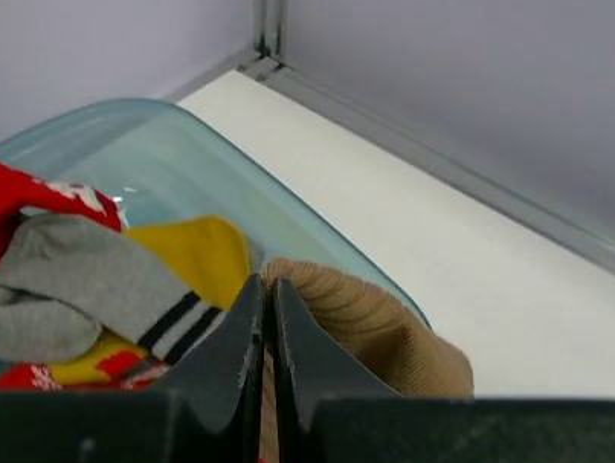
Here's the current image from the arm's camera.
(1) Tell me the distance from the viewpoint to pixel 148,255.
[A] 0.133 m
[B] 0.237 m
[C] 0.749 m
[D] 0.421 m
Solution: [D]
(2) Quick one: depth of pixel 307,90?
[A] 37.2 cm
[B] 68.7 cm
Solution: [B]
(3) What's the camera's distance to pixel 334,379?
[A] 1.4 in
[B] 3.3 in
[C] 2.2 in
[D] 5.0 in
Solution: [B]
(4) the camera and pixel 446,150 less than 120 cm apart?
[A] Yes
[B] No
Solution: [A]
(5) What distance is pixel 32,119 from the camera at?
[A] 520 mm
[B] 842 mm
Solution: [A]
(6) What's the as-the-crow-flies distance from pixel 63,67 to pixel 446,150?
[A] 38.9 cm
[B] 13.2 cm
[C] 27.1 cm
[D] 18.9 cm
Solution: [A]
